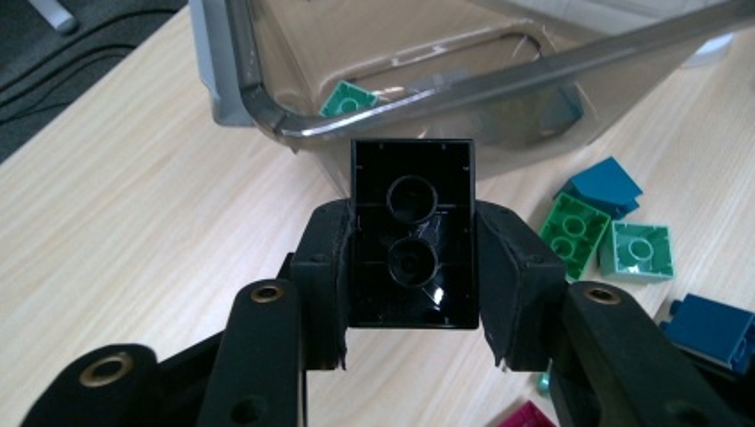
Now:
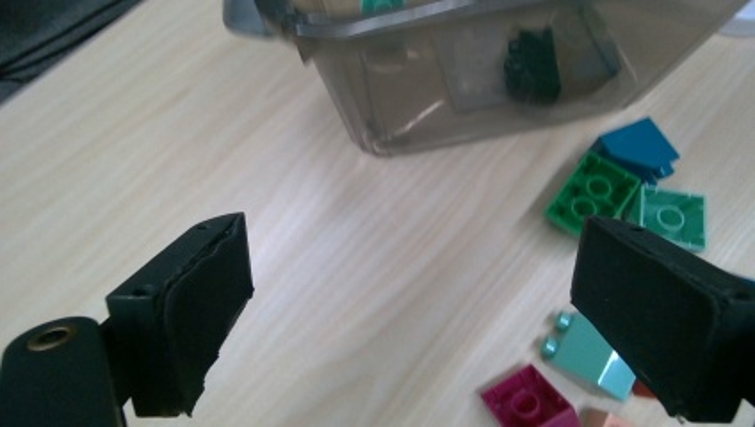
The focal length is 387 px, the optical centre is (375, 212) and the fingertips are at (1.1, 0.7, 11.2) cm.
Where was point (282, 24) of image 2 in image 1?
[274, 129]
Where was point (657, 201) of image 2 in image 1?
[627, 233]
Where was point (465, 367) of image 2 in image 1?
[469, 409]
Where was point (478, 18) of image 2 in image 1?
[453, 113]
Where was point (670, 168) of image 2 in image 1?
[635, 203]
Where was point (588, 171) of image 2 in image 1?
[563, 211]
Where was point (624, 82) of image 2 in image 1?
[588, 121]
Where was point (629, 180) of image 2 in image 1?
[600, 217]
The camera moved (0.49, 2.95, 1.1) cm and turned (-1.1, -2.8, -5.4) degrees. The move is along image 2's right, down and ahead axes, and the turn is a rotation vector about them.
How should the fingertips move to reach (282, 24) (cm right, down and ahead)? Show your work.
Same point in image 1: (274, 129)
Lens distortion: small
Without the rotation = (274, 129) rotated by (1.1, 2.8, 5.4) degrees = (302, 114)
Parallax in y = 114 - 24 = 90 px
Pixels from centre = 114 - 212 = -98 px
Depth = (focal length * move down - pixels from centre * move ahead) / parallax = (387 * 2.95 - (-98) * 1.1) / 90 = (1141.65 - (-107.8)) / 90 = 1249.45 / 90 = 13.9 cm
Right of the camera = (x - centre x) * depth / focal length = (282 - 375) * 13.9 / 387 = -3.3 cm
Down from the camera = (y - centre y) * depth / focal length = (24 - 212) * 13.9 / 387 = -6.8 cm
Offset = (right, down, depth) - fingertips = (-3.3, -6.8, 13.9) - (1.1, 0.7, 11.2) = (-4.4, -7.5, 2.7) cm
Between the fingers? no
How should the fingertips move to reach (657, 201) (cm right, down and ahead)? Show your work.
Same point in image 1: (627, 233)
Lens distortion: small
Without the rotation = (627, 233) rotated by (1.1, 2.8, 5.4) degrees = (652, 251)
Parallax in y = 251 - 201 = 50 px
Pixels from centre = 251 - 212 = 39 px
Depth = (focal length * move down - pixels from centre * move ahead) / parallax = (387 * 2.95 - 39 * 1.1) / 50 = (1141.65 - 42.9) / 50 = 1098.75 / 50 = 22.0 cm
Right of the camera ≈ 16.3 cm
Down from the camera ≈ -0.6 cm
Offset = (right, down, depth) - fingertips = (16.3, -0.6, 22.0) - (1.1, 0.7, 11.2) = (15.2, -1.3, 10.8) cm
Between the fingers? no
